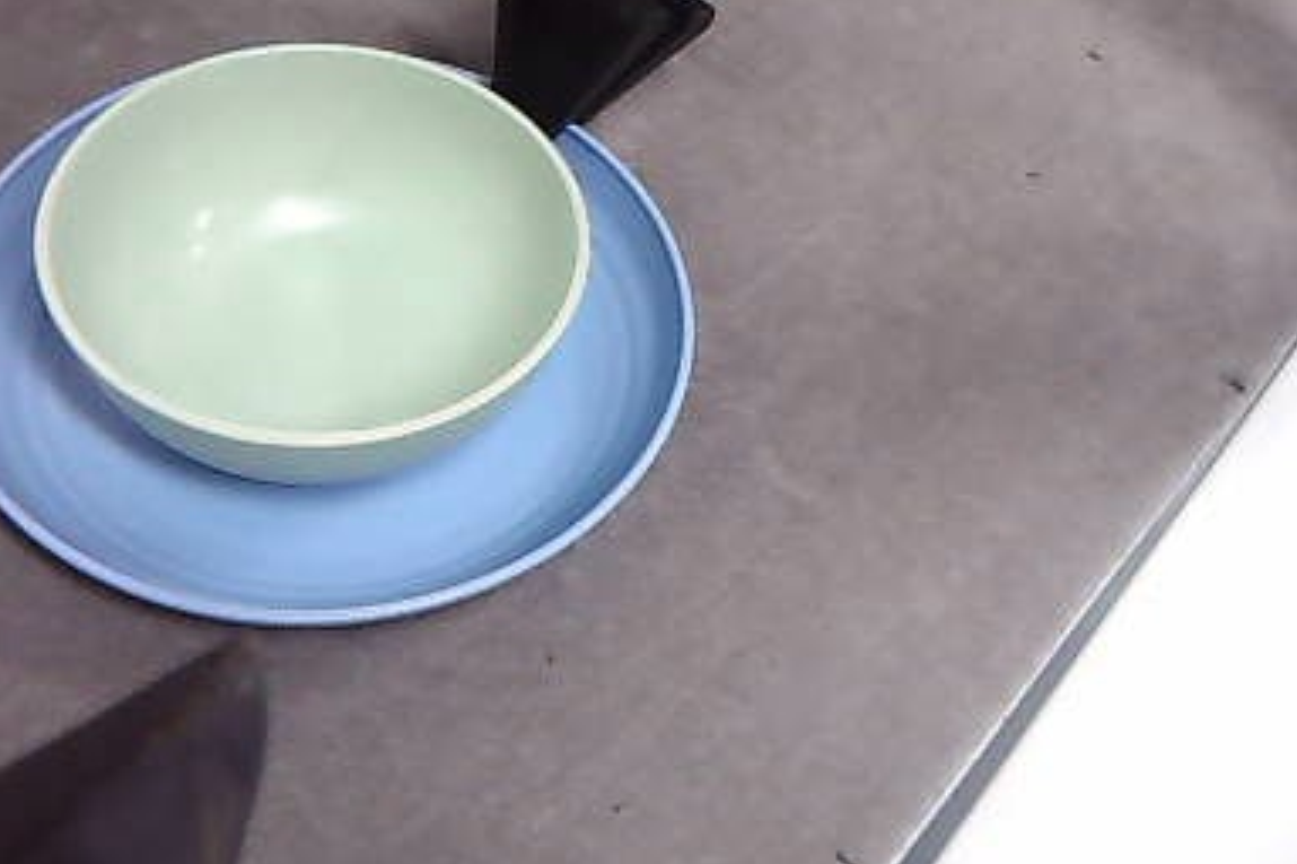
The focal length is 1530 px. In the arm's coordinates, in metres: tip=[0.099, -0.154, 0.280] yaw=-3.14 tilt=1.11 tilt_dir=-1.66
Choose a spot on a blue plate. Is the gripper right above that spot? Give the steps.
Blue plate: pixel (191, 540)
Where the gripper would land: below the image
Error right in the image ≈ -0.118 m
Error up in the image ≈ 0.164 m
Image right, in the arm's axes = (cos(yaw), sin(yaw)) = (cos(-3.14), sin(-3.14)) = (-1.000, -0.002)
Image up, in the arm's axes = (-sin(yaw), cos(yaw)) = (0.002, -1.000)
Move = error right × image right + error up × image up = -0.118 × (-1.000, -0.002) + 0.164 × (0.002, -1.000) = (0.118, -0.164) m
Goal = tip + move = (0.099, -0.154) + (0.118, -0.164) = (0.217, -0.318) m
Length of the move = √(0.118² + (-0.164)²) = 0.202 m
Lined up (within 0.02 m)? 0.202 ≥ 0.02, so no
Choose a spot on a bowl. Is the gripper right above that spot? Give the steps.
Bowl: pixel (313, 252)
Where the gripper would land: below the image
Error right in the image ≈ -0.108 m
Error up in the image ≈ 0.262 m
Image right, in the arm's axes = (cos(yaw), sin(yaw)) = (cos(-3.14), sin(-3.14)) = (-1.000, -0.002)
Image up, in the arm's axes = (-sin(yaw), cos(yaw)) = (0.002, -1.000)
Move = error right × image right + error up × image up = -0.108 × (-1.000, -0.002) + 0.262 × (0.002, -1.000) = (0.109, -0.262) m
Goal = tip + move = (0.099, -0.154) + (0.109, -0.262) = (0.208, -0.416) m
Length of the move = √(0.109² + (-0.262)²) = 0.284 m
Lined up (within 0.02 m)? 0.284 ≥ 0.02, so no
